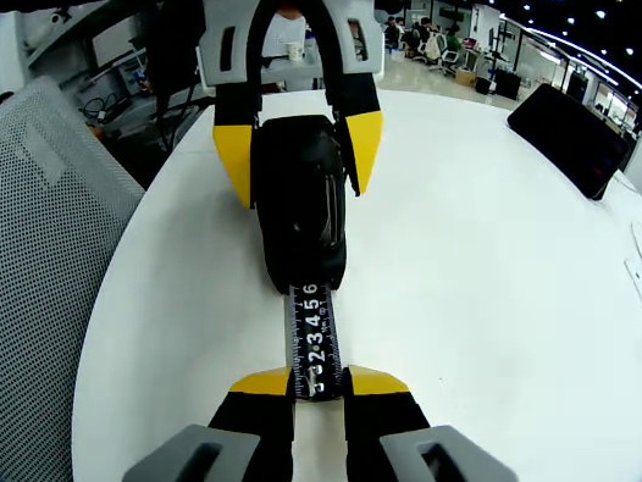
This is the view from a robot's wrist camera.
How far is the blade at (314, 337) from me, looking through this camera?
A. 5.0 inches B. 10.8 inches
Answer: A
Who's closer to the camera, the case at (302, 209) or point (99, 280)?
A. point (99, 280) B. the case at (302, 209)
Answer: B
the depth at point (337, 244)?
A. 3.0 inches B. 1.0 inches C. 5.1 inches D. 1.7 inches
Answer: C
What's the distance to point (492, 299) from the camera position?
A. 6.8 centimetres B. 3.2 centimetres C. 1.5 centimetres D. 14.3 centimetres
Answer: D
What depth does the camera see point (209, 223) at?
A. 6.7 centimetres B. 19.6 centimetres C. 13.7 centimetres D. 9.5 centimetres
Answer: B
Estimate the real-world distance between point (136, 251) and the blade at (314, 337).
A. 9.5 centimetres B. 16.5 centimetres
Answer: B
